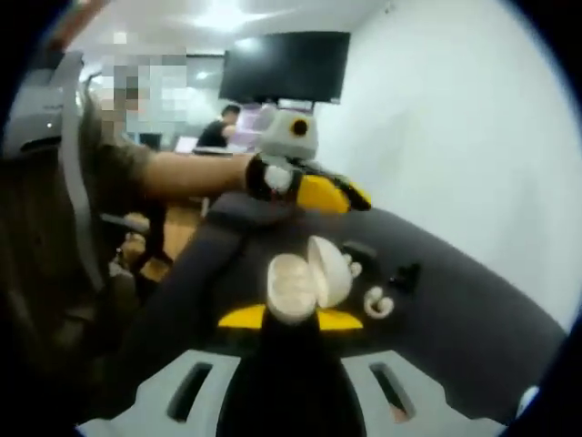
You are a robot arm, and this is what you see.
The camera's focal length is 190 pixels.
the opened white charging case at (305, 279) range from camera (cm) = 11.9
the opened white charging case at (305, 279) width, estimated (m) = 0.051
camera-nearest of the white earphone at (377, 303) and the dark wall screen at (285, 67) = white earphone
